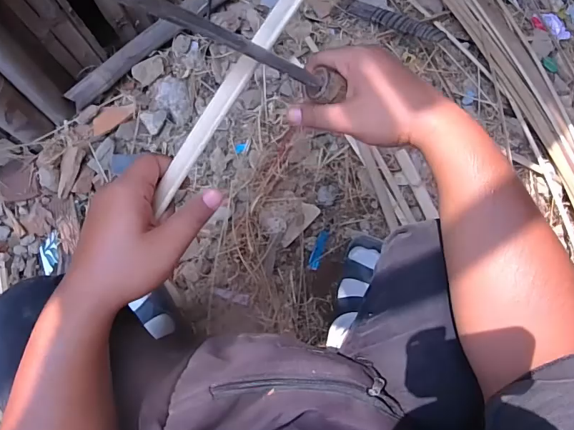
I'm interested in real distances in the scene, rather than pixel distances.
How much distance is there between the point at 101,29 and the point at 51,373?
687 millimetres

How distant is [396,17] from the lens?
2.544ft

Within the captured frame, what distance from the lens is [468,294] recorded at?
1.032 feet

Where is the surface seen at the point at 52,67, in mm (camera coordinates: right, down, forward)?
(-397, -259, 649)

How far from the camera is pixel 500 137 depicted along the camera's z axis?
78.8 cm

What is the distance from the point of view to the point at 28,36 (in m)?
0.56

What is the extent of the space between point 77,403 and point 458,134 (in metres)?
0.34

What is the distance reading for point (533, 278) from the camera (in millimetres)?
280

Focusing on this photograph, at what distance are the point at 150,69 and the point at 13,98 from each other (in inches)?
9.92

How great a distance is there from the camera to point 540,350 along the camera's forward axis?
279 mm

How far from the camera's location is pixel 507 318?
0.29 m

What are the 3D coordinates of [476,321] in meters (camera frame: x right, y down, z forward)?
(0.146, 0.080, 0.309)

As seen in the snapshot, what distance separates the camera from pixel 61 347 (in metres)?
0.27

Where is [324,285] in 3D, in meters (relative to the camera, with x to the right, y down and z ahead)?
(0.068, 0.125, 0.776)

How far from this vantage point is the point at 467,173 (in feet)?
1.01

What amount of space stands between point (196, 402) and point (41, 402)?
11.8cm
